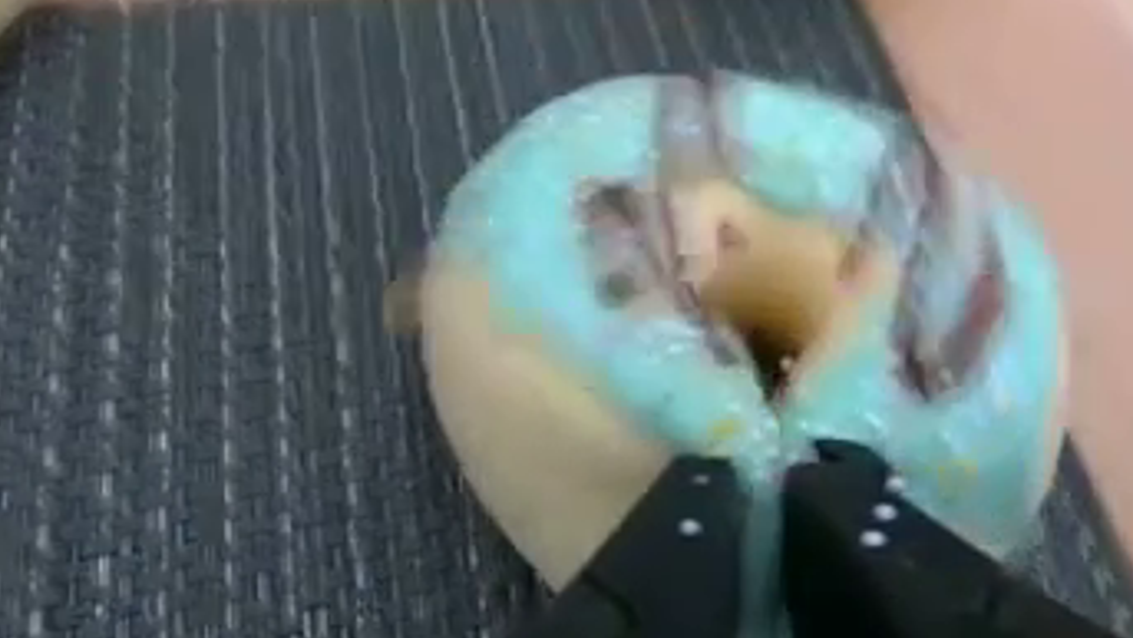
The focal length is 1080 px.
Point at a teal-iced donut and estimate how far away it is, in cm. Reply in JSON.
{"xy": [606, 216], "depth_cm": 12.2}
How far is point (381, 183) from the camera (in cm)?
15.5
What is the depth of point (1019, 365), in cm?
11.7
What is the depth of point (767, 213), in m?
0.123
